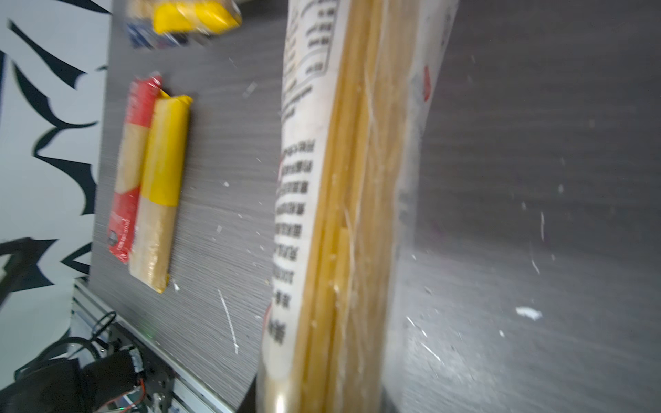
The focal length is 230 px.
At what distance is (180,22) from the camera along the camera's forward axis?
203 millimetres

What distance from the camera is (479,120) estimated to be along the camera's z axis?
17.3cm

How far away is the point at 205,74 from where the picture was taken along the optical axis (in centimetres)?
32.8

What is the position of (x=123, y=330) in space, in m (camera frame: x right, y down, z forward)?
(-0.352, 0.209, 0.420)

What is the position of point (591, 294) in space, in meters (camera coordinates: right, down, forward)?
(0.170, 0.050, 0.144)

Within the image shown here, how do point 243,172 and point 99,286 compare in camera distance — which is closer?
point 243,172

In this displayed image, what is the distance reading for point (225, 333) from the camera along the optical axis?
29.9cm

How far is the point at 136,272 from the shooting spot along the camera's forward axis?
1.166 ft

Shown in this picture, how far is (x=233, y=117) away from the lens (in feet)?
0.981

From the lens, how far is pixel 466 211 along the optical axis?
6.92 inches

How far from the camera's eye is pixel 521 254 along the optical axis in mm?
160

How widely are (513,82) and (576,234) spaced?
0.104 m

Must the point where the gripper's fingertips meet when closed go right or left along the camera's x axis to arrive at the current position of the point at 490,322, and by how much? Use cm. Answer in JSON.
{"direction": "right", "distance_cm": 12.6}

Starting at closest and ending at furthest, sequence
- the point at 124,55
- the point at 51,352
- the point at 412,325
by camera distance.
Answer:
the point at 412,325 < the point at 124,55 < the point at 51,352

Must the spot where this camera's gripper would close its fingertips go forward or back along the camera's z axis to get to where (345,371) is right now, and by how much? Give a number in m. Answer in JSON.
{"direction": "back", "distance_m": 0.048}

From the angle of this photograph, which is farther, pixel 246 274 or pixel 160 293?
pixel 160 293

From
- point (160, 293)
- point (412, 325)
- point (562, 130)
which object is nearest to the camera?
point (562, 130)

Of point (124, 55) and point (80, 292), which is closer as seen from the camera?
point (124, 55)

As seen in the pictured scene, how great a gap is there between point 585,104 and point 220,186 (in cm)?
34.2

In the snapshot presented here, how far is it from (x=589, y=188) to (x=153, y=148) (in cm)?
46.1

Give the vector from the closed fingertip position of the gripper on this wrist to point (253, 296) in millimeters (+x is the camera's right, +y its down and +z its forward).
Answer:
(-75, 49, 182)

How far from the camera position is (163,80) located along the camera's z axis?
0.381 metres

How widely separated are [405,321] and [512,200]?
0.390ft

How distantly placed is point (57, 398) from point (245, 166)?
1.202 feet

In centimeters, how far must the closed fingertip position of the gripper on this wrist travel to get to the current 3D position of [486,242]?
14.8

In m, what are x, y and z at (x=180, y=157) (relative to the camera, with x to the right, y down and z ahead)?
(-0.199, -0.069, 0.336)

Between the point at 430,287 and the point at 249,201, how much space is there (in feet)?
0.692
